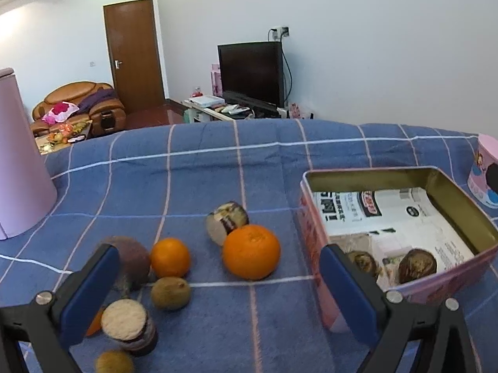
Since the pink electric kettle won't move, the blue checked cloth near <248, 351> must go to the left in the image to meet it.
Horizontally in the image, the orange near <250, 255> is, relative to the pink electric kettle, to the right.
the depth move for the pink electric kettle to reach the dark flat-screen television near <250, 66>, relative to the camera, is farther
Which way the dark flat-screen television moves to reach the pink electric kettle, left or right in the image: left.
the depth move for the orange near <250, 255> to reach the dark flat-screen television, relative to the camera, is farther
In image terms, the vertical direction the blue checked cloth near <248, 351> must move to reach the dark flat-screen television is up.
Judged by distance to the camera, the pink electric kettle versus the blue checked cloth near <248, 351> is farther.
For the blue checked cloth near <248, 351> versus the pink electric kettle in the camera frame, the vertical direction is down.
